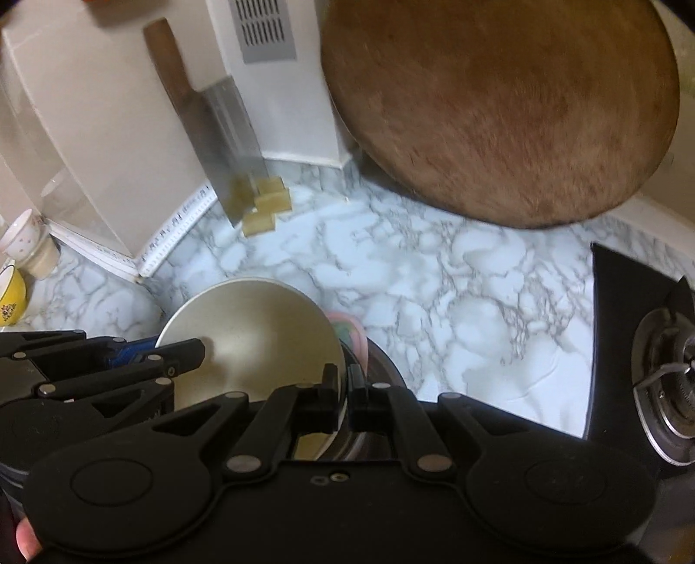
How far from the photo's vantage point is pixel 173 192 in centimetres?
33.5

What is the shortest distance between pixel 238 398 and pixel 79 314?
0.473 metres

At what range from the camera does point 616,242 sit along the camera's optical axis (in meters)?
0.339

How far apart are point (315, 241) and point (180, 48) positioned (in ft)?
0.940

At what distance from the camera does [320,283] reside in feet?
1.164

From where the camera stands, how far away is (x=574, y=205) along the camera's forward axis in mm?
292

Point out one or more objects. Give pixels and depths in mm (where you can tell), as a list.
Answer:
- pink-rimmed dish (352,329): 234 mm
- yellow bowl (11,299)
- dark steel bowl (382,373): 226 mm
- black gas hob (652,347)
- white cup (26,234)

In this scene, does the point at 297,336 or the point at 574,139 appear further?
the point at 574,139

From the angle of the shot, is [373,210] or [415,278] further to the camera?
[373,210]

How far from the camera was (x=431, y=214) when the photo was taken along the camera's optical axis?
0.397 meters

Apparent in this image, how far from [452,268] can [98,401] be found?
341 millimetres

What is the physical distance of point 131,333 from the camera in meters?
0.345

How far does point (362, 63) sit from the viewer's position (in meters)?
0.259

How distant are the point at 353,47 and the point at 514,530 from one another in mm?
349

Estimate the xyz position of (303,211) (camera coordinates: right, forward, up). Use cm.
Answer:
(-5.1, 42.6, 11.4)

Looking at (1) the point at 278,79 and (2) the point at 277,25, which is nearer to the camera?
(2) the point at 277,25

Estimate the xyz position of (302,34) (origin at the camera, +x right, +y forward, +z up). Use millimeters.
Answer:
(-42, 259, 278)

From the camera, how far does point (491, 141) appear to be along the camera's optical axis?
28.1 cm
